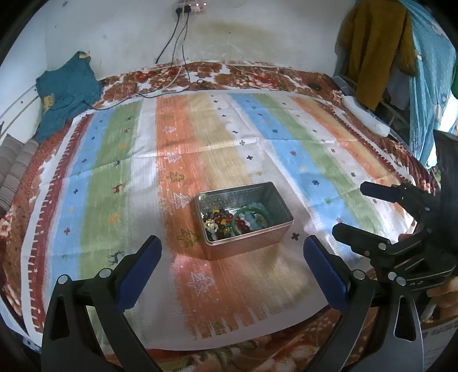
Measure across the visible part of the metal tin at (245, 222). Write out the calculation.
Actual span ~ 10.9 cm
Endpoints: (238, 186), (252, 250)
Span in pixels = sqrt((252 - 238)**2 + (250 - 186)**2) = 66 px
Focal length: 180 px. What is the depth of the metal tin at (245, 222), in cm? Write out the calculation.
Depth = focal length * actual span / span in pixels = 180 * 10.9 / 66 = 29.7 cm
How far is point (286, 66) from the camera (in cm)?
98.9
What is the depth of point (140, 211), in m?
0.301
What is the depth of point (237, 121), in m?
0.553
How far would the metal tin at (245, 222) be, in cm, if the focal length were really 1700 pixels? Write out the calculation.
Depth = focal length * actual span / span in pixels = 1700 * 10.9 / 66 = 280.8 cm
